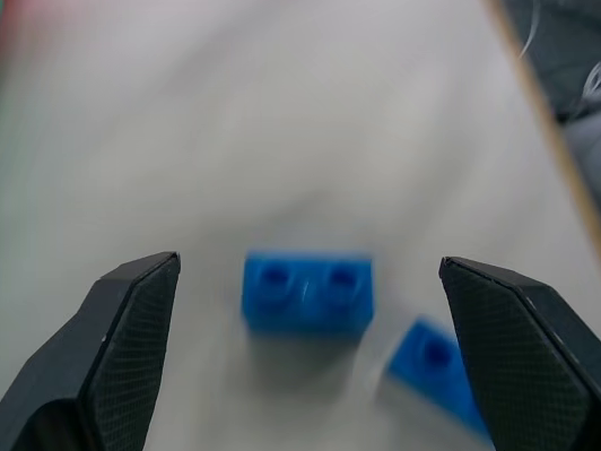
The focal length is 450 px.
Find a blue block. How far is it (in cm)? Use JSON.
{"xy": [314, 296], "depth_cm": 11.7}
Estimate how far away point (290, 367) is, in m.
0.121
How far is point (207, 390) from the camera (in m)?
0.119
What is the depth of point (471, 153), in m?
0.148
